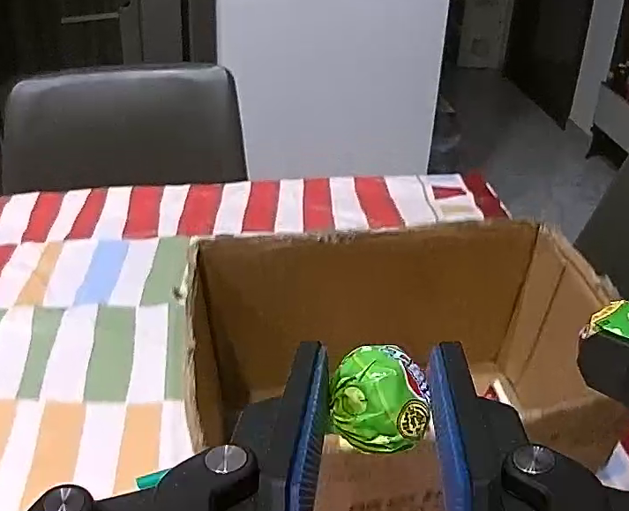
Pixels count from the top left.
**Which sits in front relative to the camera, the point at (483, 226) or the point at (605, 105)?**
The point at (483, 226).

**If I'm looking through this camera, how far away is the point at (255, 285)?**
338 millimetres.

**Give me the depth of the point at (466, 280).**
361 millimetres.

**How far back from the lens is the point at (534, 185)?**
2159 millimetres.

